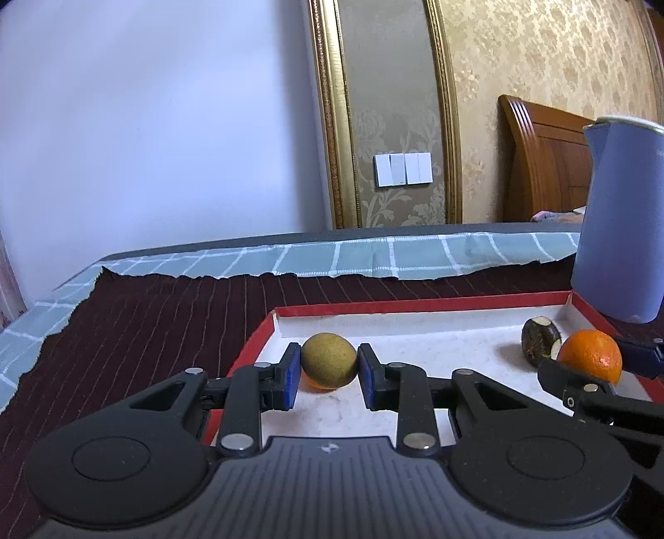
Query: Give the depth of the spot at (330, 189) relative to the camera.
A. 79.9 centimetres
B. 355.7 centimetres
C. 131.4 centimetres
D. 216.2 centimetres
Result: A
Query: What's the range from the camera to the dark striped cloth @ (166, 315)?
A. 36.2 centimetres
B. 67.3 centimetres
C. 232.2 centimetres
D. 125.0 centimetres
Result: A
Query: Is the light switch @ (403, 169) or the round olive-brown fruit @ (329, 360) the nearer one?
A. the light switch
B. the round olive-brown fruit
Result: B
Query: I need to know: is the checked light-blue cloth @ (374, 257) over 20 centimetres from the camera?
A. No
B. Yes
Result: B
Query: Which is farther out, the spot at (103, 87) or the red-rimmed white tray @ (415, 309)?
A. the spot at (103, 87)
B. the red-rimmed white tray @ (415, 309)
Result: A
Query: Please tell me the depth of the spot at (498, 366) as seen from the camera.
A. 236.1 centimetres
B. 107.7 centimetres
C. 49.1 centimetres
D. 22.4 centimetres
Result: D
